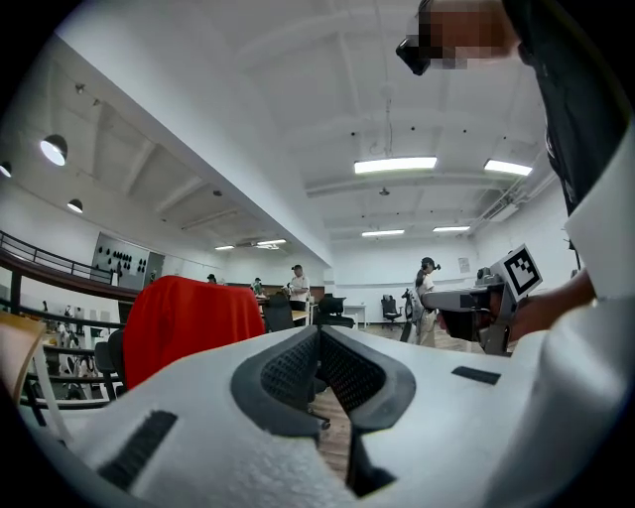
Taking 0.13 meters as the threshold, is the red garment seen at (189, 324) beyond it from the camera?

Yes.

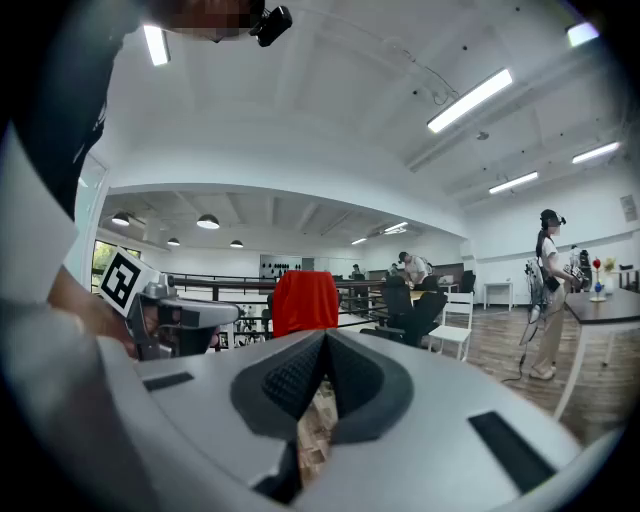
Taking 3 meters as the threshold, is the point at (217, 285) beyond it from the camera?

No.

